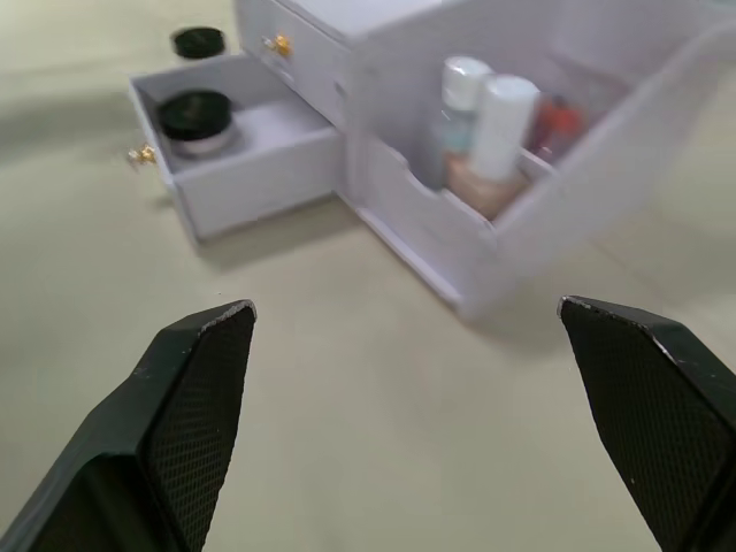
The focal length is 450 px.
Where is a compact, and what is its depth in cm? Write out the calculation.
Position in the image: (196, 120)
Opposite edges: (161, 128), (231, 117)
Span in the image = sqrt((231 - 161)**2 + (128 - 117)**2) = 71 px
True span ~ 4.9 cm
Depth = focal length * true span / span in the image = 450 * 4.9 / 71 = 31.1 cm
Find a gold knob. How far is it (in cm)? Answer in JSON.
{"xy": [280, 45], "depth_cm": 28.8}
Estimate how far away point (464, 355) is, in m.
0.242
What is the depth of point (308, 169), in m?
0.296
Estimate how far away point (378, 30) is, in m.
0.235
